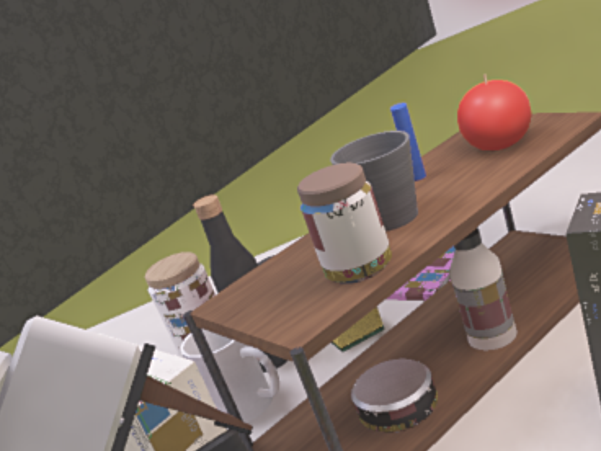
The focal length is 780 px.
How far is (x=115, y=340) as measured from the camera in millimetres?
380

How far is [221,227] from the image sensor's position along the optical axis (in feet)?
3.042

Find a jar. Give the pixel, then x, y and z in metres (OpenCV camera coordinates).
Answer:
(345, 223), at (0.040, -0.002, 0.680)

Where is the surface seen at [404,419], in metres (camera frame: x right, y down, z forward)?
(0.103, 0.191, 0.757)

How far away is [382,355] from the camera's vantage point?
90.3 cm

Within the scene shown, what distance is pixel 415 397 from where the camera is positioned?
0.756 metres

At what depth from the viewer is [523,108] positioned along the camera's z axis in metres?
0.852

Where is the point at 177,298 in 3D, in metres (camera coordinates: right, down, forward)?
(-0.157, 0.093, 0.993)

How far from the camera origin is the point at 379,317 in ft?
3.195

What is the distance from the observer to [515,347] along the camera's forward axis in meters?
0.832

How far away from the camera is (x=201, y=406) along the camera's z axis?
0.386m
